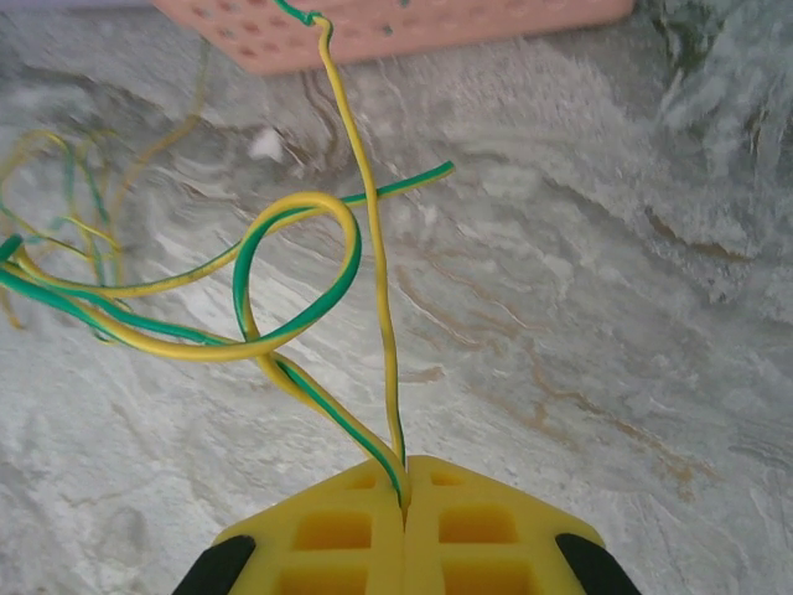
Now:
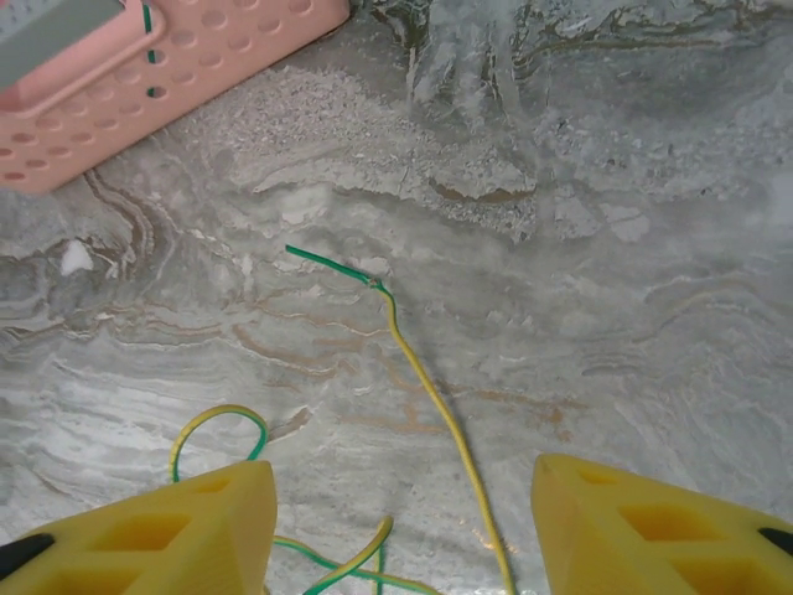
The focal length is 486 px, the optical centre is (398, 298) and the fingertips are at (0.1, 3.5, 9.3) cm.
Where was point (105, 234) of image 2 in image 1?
[303, 135]
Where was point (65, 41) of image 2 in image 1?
out of view
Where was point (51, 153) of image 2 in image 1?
[289, 43]
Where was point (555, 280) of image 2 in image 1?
[738, 352]
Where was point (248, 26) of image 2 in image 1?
out of view
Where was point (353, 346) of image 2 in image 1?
[508, 331]
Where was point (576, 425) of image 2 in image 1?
[702, 492]
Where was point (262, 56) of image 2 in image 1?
[524, 24]
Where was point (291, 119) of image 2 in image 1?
[527, 96]
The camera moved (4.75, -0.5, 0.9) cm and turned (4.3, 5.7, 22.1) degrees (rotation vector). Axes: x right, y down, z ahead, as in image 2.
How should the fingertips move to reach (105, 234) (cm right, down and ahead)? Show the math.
Match in image 1: (303, 135)
Lens distortion: small
With the camera's turn undone = (303, 135) rotated by (-4.3, -5.7, -22.1) degrees = (206, 227)
Parallax in x = 206 - 105 = 101 px
Pixels from centre = 206 - 398 = -192 px
Depth = (focal length * move right - pixels from centre * move ahead) / parallax = (486 * 4.75 - (-192) * 0.9) / 101 = (2308.5 - (-172.8)) / 101 = 2481.3 / 101 = 24.6 cm
Right of the camera: about -15.0 cm
Down from the camera: about -3.2 cm
Offset = (right, down, depth) - fingertips = (-15.0, -3.2, 24.6) - (0.1, 3.5, 9.3) = (-15.1, -6.7, 15.3) cm
Between the fingers? no
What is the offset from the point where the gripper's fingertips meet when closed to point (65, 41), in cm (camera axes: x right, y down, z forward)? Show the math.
Match in image 1: out of view, so can't triangulate
Depth: about 15.4 cm
Right of the camera: about -10.7 cm
Down from the camera: about -8.2 cm
Offset = (right, down, depth) - fingertips = (-10.7, -8.2, 15.4) - (0.1, 3.5, 9.3) = (-10.8, -11.7, 6.1) cm
Between the fingers? no
